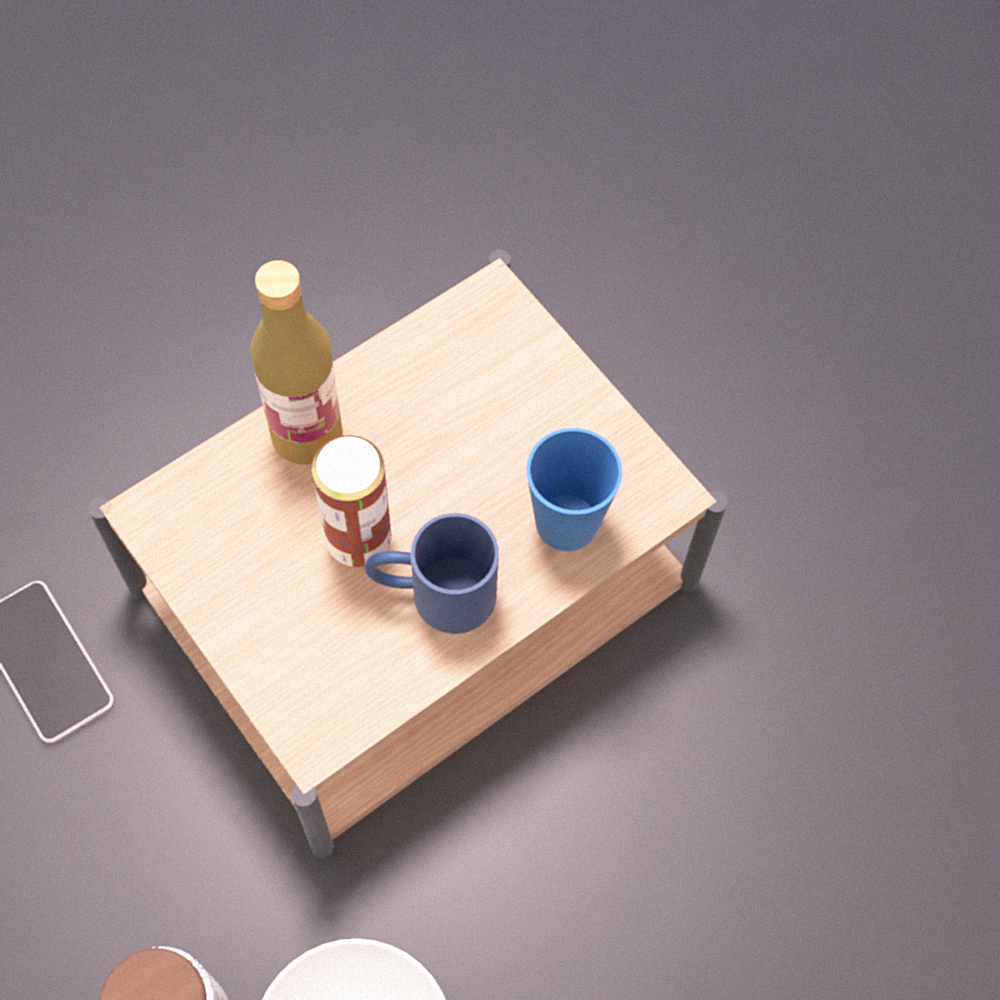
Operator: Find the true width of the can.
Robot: approximately 0.05 m
